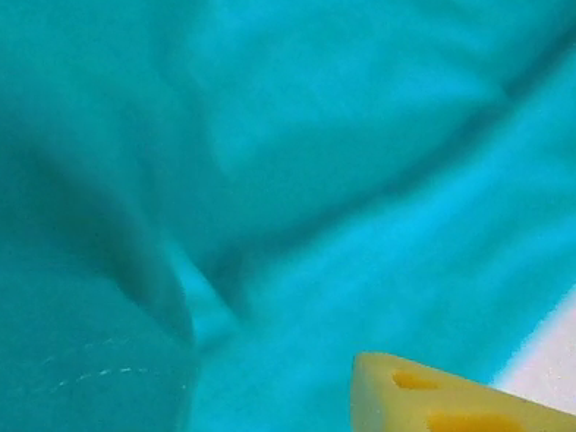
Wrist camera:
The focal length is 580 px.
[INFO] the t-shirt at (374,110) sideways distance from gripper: right: 3.6 centimeters
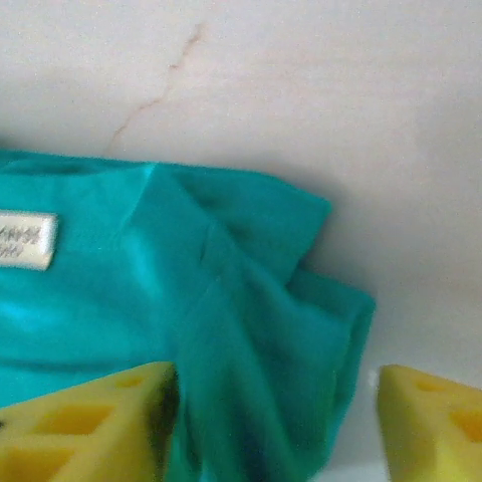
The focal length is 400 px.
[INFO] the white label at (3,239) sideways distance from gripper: left: 8.4 centimeters
